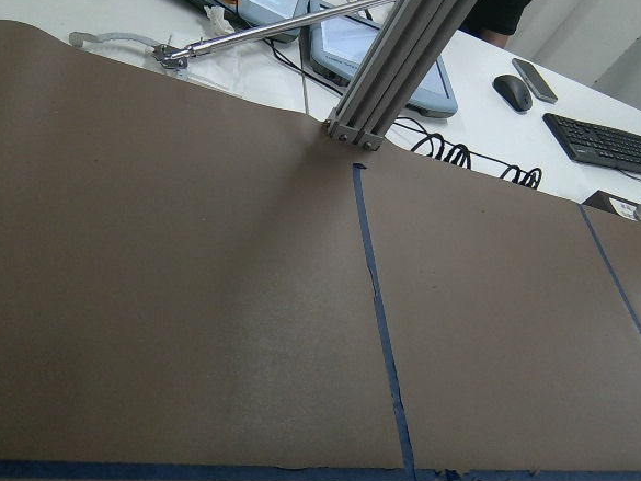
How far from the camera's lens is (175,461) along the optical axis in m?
0.327

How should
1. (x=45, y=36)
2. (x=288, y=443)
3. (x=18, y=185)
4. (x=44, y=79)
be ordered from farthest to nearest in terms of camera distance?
(x=45, y=36) > (x=44, y=79) > (x=18, y=185) > (x=288, y=443)

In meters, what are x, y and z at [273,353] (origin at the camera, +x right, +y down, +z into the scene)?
(-0.037, 0.090, 0.404)

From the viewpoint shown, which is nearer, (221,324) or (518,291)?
(221,324)

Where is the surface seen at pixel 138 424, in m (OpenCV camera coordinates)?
(-0.118, 0.120, 0.332)

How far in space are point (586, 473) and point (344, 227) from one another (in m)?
0.328

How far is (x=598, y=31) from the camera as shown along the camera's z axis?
2.100m

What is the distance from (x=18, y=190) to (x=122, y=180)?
79 millimetres

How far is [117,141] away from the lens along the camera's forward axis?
18.39 inches

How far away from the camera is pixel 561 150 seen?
1114 millimetres

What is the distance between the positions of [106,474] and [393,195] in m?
0.407

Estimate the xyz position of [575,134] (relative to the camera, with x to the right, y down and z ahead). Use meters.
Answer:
(0.584, -0.243, 1.159)

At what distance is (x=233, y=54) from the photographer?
0.792m

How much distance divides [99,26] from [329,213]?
0.447 m

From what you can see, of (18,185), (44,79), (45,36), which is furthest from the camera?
(45,36)

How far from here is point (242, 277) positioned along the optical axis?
436 mm

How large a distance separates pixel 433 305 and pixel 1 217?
1.255 ft

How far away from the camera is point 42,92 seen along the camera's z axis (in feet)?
1.523

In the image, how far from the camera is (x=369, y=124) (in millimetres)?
590

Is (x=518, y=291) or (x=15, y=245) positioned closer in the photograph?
(x=15, y=245)

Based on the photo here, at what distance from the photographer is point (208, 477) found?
330 mm

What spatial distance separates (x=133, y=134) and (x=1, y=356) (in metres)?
0.236

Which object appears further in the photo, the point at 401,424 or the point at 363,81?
the point at 363,81
